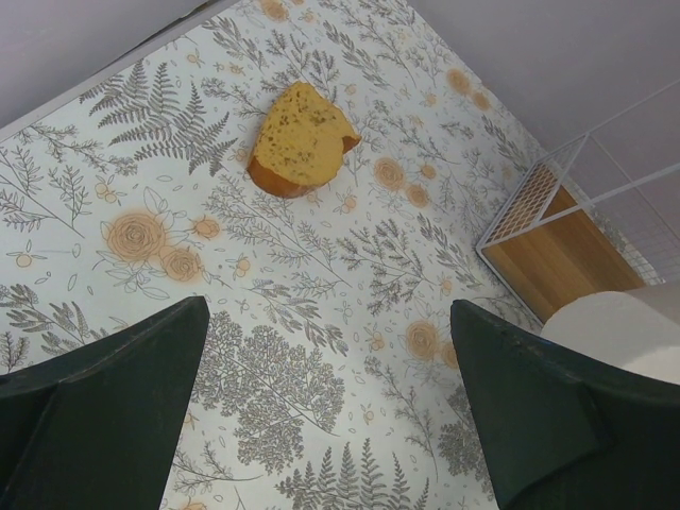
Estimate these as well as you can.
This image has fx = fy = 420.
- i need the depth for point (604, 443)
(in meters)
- 0.07 meters.
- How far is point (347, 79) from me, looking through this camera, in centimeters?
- 47 centimeters.
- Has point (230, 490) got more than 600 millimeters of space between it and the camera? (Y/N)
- N.
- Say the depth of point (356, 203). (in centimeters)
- 43 centimeters.
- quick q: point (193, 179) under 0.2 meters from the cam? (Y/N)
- N.
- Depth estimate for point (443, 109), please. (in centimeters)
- 53 centimeters.
